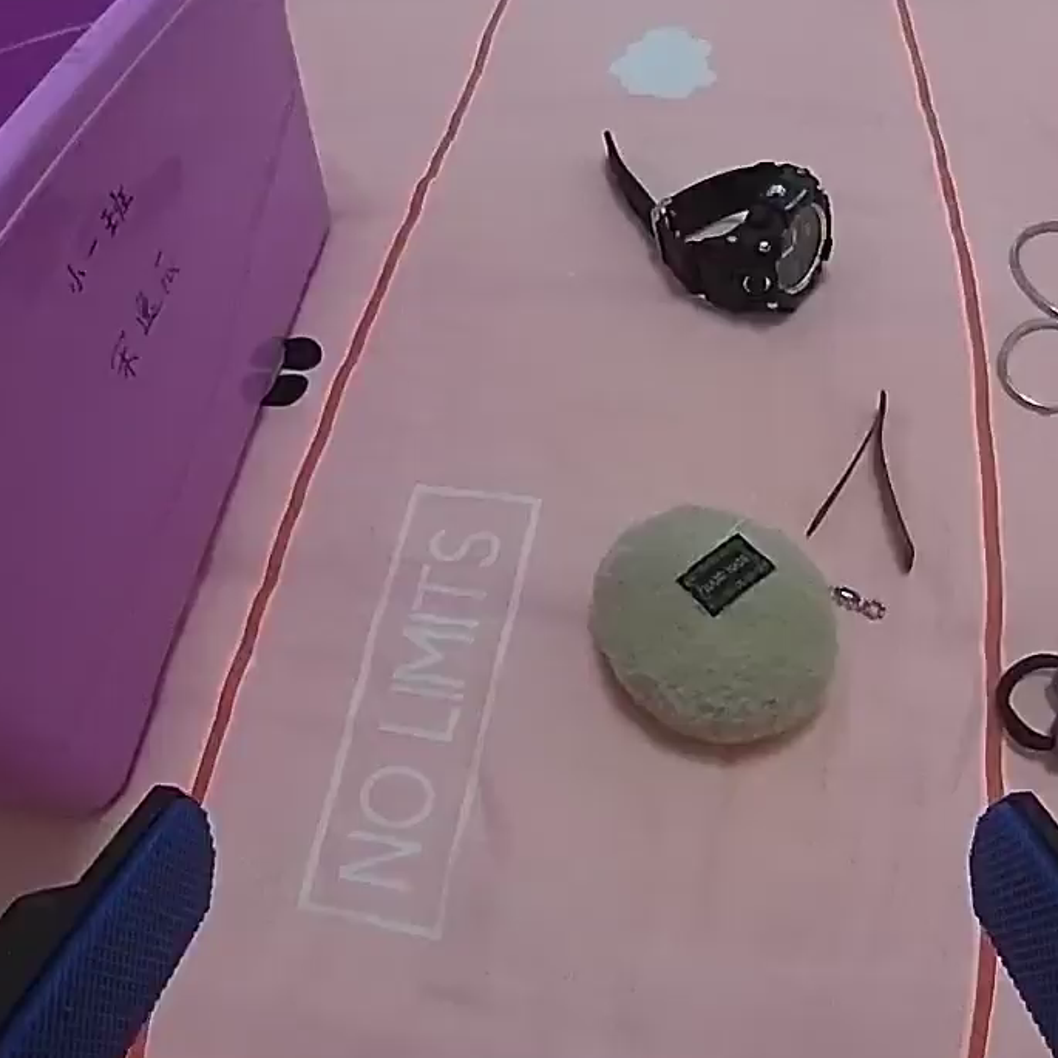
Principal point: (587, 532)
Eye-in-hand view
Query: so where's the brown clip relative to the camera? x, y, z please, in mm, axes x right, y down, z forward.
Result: (105, -1, 317)
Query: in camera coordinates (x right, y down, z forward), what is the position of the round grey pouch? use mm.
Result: (33, 30, 263)
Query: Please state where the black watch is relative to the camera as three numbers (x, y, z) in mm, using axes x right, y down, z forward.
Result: (56, -112, 347)
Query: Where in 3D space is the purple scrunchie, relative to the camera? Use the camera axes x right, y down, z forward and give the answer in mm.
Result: (148, 57, 277)
